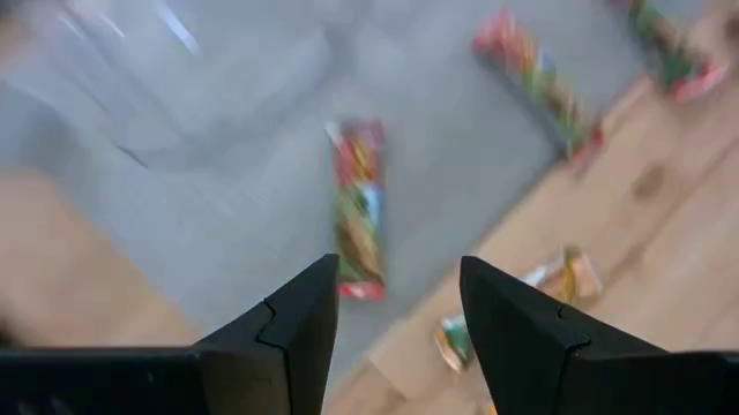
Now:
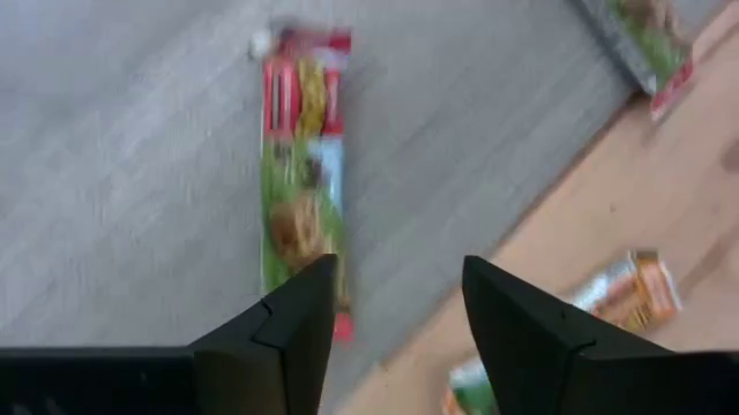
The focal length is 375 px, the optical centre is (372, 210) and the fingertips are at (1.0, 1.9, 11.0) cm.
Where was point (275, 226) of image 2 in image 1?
[340, 230]
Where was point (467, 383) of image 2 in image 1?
[452, 328]
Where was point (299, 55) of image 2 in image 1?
[354, 138]
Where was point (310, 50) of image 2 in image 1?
[360, 135]
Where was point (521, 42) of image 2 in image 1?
[482, 122]
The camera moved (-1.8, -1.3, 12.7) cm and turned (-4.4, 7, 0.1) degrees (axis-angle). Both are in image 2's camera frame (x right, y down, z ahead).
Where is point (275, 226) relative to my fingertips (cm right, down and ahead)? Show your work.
Same point in image 1: (340, 230)
Lens distortion: small
With the camera's turn undone = (340, 230) rotated by (4.4, -7, -0.1) degrees = (293, 201)
Parallax in y = 201 - 226 = -25 px
Pixels from centre = 201 - 210 = -9 px
Depth = (focal length * move down - pixels from centre * move ahead) / parallax = (375 * (-1.3) - (-9) * 12.7) / (-25) = (-487.5 - (-114.3)) / (-25) = -373.2 / (-25) = 14.9 cm
Right of the camera = (x - centre x) * depth / focal length = (275 - 372) * 14.9 / 375 = -3.9 cm
Down from the camera = (y - centre y) * depth / focal length = (226 - 210) * 14.9 / 375 = 0.6 cm
Offset = (right, down, depth) - fingertips = (-3.9, 0.6, 14.9) - (1.0, 1.9, 11.0) = (-4.9, -1.3, 3.9) cm
Between the fingers? no
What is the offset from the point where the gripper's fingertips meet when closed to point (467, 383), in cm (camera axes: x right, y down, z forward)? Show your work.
Same point in image 1: (452, 328)
Lens distortion: small
With the camera's turn undone = (452, 328) rotated by (4.4, -7, -0.1) degrees = (404, 295)
Parallax in y = 295 - 383 = -88 px
Pixels from centre = 295 - 210 = 85 px
Depth = (focal length * move down - pixels from centre * move ahead) / parallax = (375 * (-1.3) - 85 * 12.7) / (-88) = (-487.5 - 1079.5) / (-88) = -1567 / (-88) = 17.8 cm
Right of the camera = (x - centre x) * depth / focal length = (467 - 372) * 17.8 / 375 = 4.5 cm
Down from the camera = (y - centre y) * depth / focal length = (383 - 210) * 17.8 / 375 = 8.2 cm
Offset = (right, down, depth) - fingertips = (4.5, 8.2, 17.8) - (1.0, 1.9, 11.0) = (3.5, 6.3, 6.8) cm
Between the fingers? no
